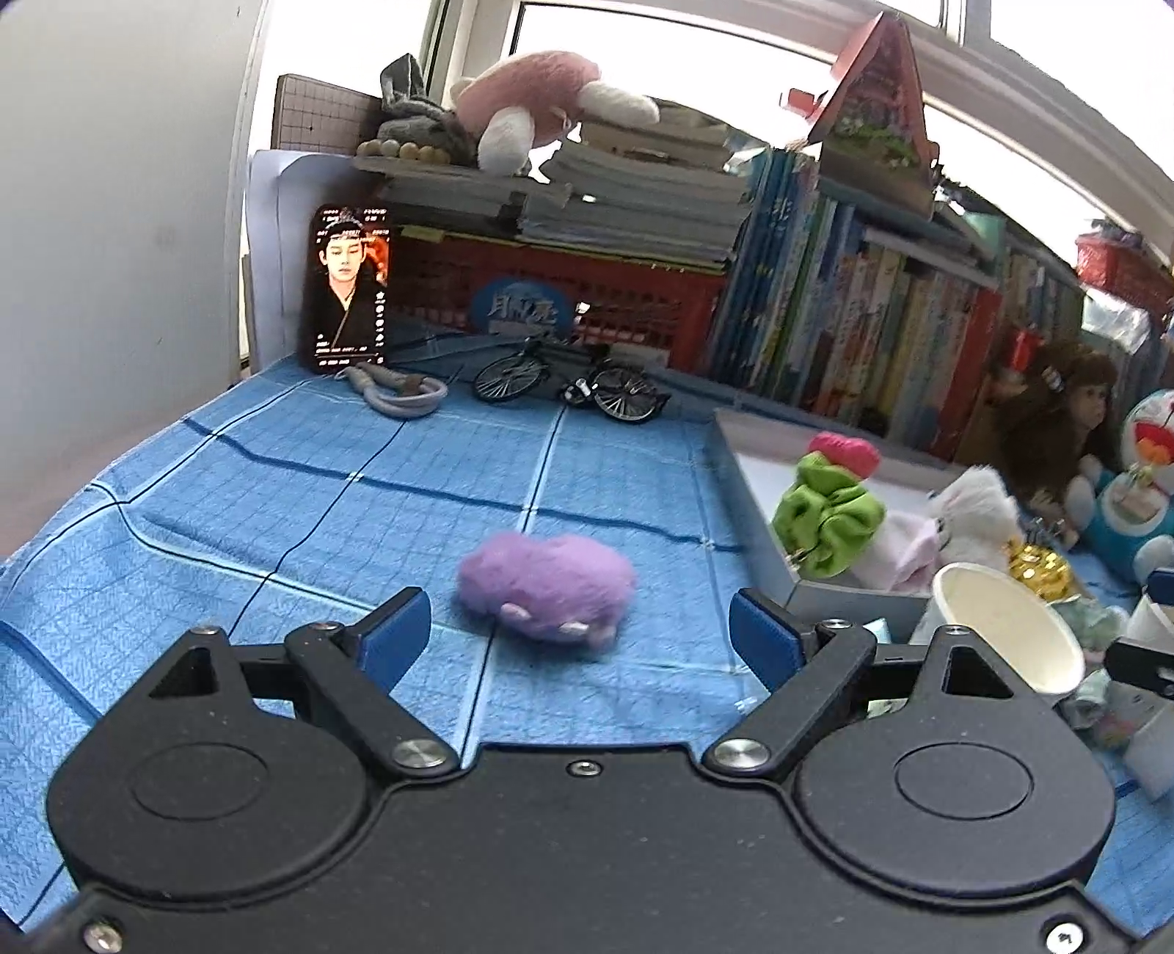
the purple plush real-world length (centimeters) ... 7.9
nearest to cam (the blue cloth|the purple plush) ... purple plush
